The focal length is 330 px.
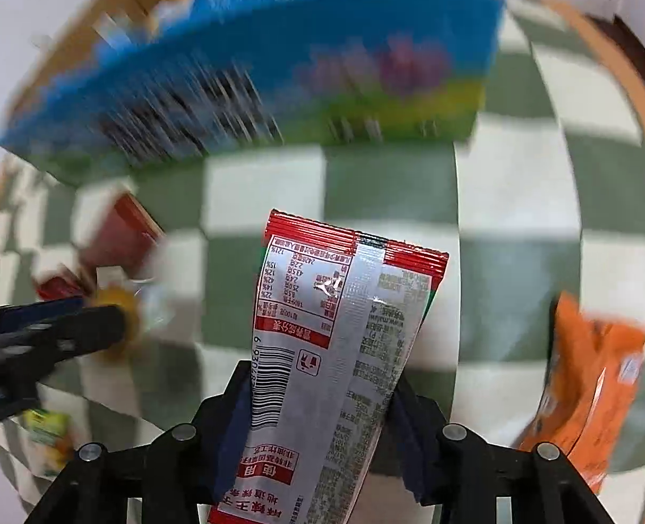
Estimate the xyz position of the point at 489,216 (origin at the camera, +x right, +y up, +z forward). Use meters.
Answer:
(0.100, 0.028, 0.179)

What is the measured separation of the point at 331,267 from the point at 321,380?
35 mm

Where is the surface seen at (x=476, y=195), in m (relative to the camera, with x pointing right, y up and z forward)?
(0.094, 0.042, 0.184)

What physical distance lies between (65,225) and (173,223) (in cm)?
16.6

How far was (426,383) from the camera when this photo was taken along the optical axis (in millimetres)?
172

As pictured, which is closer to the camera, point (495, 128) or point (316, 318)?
point (316, 318)

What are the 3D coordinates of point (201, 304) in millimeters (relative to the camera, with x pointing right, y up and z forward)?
(-83, -29, 215)

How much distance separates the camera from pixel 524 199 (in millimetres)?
174

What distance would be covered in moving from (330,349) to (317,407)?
2.0 centimetres

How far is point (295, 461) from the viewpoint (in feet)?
0.313

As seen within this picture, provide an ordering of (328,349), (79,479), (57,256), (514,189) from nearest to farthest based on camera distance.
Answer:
(79,479)
(328,349)
(514,189)
(57,256)

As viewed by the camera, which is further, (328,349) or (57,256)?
(57,256)

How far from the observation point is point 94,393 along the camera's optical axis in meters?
0.238

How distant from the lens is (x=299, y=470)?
9.5 centimetres

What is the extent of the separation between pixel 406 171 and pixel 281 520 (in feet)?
0.640

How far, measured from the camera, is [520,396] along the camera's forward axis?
153mm

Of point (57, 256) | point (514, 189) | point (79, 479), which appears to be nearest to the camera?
point (79, 479)

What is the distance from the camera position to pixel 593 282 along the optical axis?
15.1cm

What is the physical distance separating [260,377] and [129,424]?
21.6cm

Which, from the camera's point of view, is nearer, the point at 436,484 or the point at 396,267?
the point at 436,484

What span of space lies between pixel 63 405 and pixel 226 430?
33.0 cm

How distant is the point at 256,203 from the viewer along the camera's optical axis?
0.218 m

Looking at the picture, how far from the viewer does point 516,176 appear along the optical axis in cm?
17.8
